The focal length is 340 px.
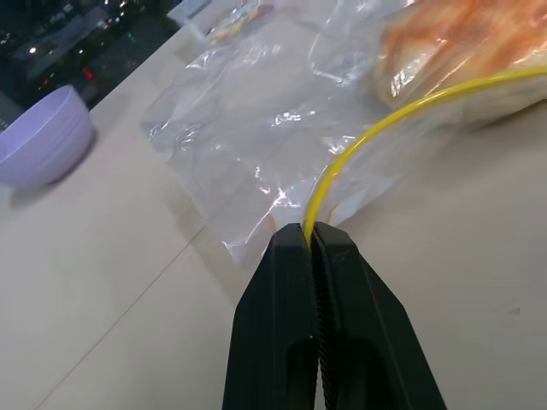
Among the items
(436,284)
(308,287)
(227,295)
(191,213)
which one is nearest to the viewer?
(308,287)

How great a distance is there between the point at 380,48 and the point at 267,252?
0.128m

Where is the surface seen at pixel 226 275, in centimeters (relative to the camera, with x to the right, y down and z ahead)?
(-2.2, 3.5, 16.4)

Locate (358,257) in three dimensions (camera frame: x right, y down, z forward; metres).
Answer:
(0.019, 0.012, 0.074)

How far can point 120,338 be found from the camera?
0.176 meters

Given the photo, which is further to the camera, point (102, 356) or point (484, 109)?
point (102, 356)

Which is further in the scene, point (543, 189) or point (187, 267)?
point (187, 267)

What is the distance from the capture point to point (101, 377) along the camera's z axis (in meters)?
0.167

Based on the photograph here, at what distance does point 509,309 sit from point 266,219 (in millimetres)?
103

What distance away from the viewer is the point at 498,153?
13.3 centimetres

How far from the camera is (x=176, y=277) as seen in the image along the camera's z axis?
7.18 inches

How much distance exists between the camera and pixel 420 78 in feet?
0.471

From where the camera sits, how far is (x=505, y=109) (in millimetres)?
137

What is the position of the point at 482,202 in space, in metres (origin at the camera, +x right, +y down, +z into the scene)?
(0.080, -0.001, 0.126)

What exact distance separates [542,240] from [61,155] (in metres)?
0.385

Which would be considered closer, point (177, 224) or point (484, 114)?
point (484, 114)

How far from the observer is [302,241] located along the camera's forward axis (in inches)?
3.17

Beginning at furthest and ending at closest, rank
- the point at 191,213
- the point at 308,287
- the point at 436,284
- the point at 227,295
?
the point at 191,213 → the point at 227,295 → the point at 436,284 → the point at 308,287

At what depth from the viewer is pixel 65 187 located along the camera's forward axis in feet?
1.126

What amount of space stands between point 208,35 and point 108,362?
342 mm

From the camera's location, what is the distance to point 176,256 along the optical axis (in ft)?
0.632
